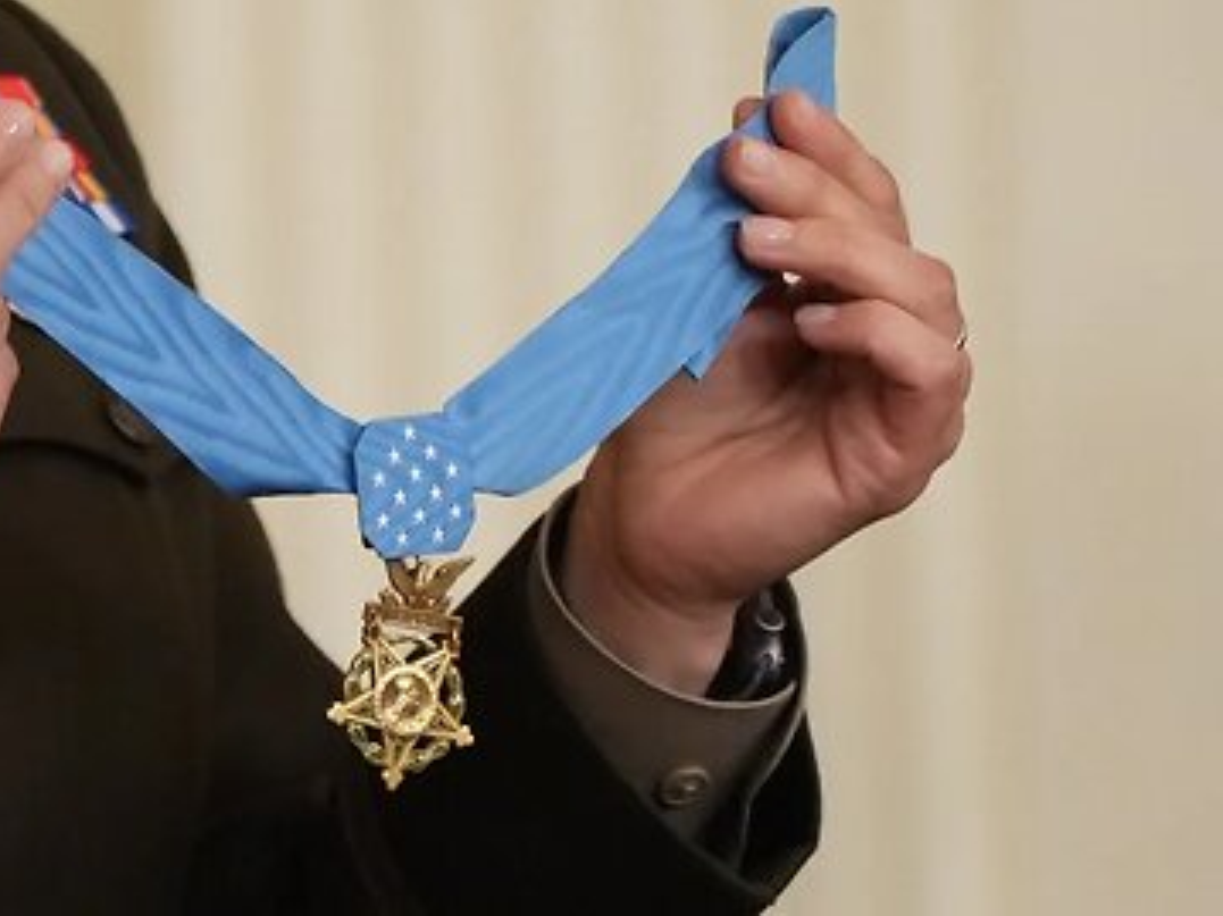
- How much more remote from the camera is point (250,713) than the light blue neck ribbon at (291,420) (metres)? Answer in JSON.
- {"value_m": 0.27}
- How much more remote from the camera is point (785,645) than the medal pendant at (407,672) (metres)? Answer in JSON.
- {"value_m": 0.17}
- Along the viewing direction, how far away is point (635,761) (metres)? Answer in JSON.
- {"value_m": 1.22}
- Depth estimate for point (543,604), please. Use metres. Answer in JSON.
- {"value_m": 1.22}
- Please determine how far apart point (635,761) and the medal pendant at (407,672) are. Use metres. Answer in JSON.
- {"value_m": 0.17}
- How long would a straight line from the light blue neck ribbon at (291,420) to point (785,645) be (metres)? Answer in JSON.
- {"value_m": 0.23}
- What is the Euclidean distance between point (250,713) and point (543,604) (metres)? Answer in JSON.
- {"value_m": 0.18}
